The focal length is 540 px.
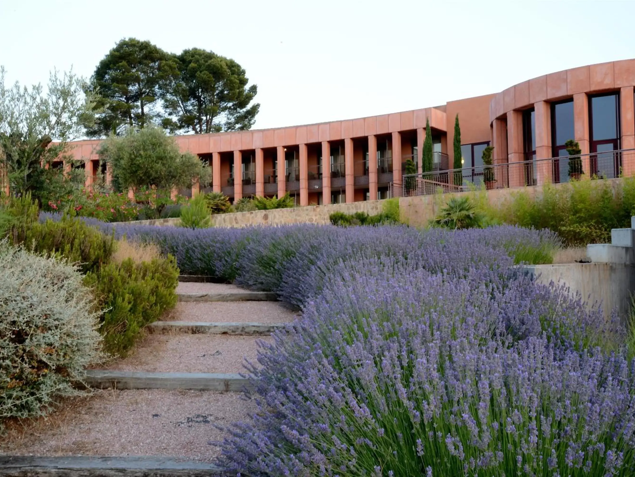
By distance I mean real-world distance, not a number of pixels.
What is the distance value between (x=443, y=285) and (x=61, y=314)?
2270 mm

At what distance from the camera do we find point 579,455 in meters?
1.46

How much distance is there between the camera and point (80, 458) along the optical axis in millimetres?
2594

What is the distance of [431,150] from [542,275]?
69.8ft

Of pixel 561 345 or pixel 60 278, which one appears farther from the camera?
pixel 60 278

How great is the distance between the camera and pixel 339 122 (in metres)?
30.4

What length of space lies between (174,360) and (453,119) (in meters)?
26.3

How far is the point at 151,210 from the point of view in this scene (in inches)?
717

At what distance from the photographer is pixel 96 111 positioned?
45.1ft

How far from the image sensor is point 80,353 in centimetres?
307

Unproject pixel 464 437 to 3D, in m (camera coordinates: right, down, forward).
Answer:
(0.44, 0.59, 1.61)

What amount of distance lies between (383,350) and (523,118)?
22.0 metres

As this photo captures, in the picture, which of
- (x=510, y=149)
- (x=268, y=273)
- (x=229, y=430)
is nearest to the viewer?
(x=229, y=430)

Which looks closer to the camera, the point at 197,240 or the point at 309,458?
the point at 309,458

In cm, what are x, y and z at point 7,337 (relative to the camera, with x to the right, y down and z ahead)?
(-154, 49, 272)

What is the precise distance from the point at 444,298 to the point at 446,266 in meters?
1.78

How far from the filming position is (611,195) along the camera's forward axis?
10421 mm

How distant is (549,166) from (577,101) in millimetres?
4557

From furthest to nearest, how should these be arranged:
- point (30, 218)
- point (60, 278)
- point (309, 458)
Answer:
point (30, 218) → point (60, 278) → point (309, 458)

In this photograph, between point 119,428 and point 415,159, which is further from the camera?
point 415,159

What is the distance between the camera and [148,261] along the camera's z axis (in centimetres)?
511

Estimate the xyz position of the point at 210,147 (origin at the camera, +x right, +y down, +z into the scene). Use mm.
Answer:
(-6578, -5599, 33291)

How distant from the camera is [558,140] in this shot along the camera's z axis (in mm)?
21292
